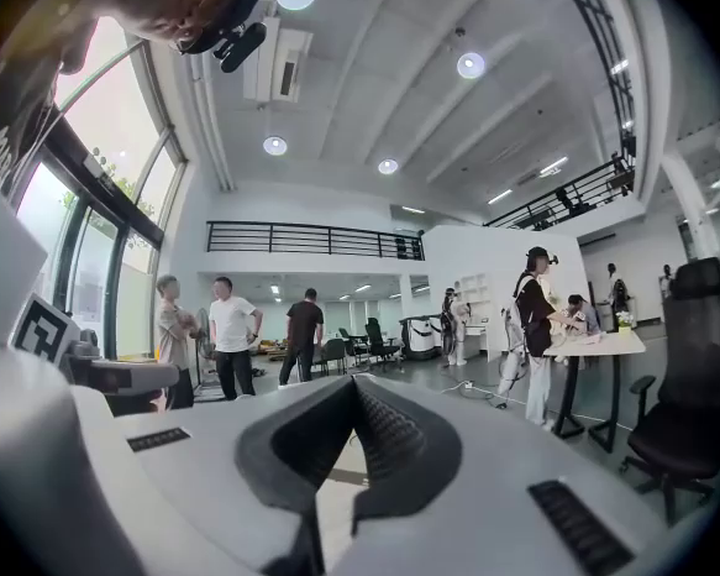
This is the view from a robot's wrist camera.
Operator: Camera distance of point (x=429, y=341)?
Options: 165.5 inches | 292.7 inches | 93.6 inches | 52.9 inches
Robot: 165.5 inches
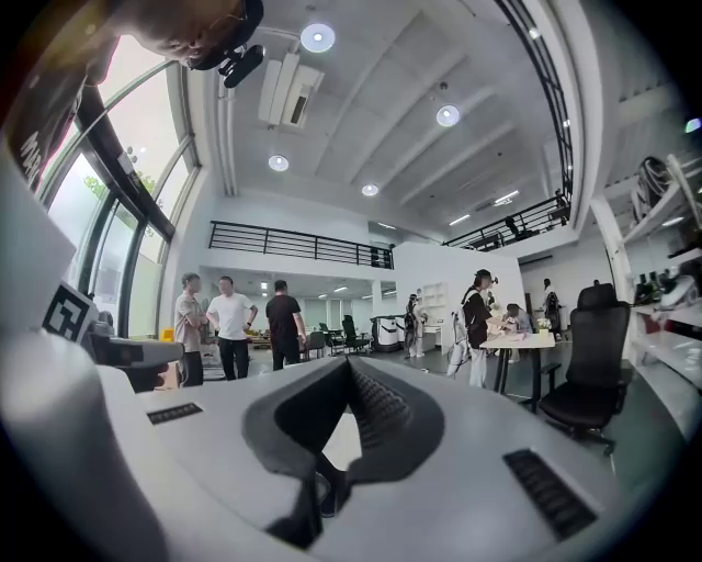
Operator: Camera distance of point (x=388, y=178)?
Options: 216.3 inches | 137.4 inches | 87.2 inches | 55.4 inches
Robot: 216.3 inches
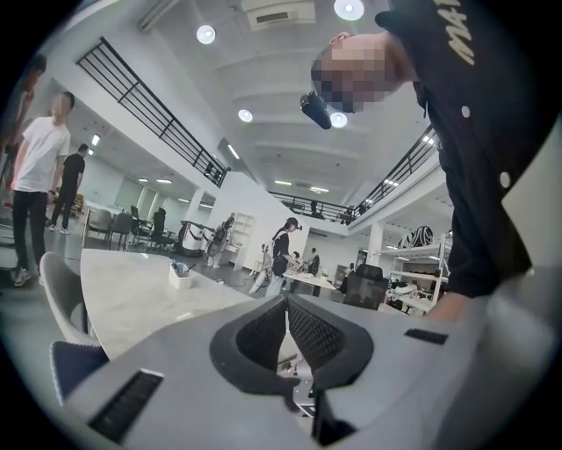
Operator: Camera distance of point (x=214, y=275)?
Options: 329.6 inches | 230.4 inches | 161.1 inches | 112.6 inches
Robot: 112.6 inches
